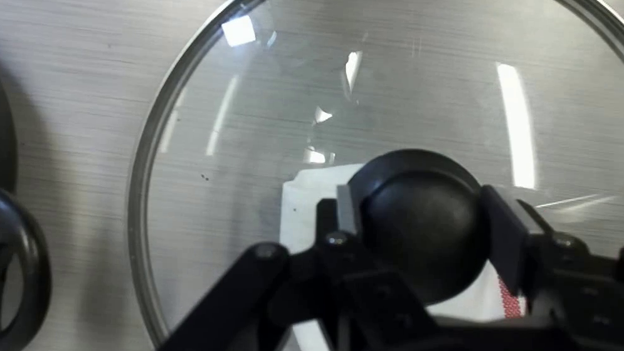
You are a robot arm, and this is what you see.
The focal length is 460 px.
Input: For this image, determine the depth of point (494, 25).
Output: 0.299 meters
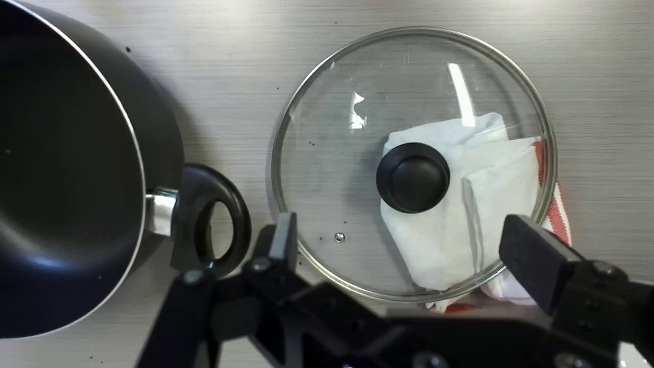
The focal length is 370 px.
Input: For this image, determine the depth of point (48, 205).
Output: 0.369 meters
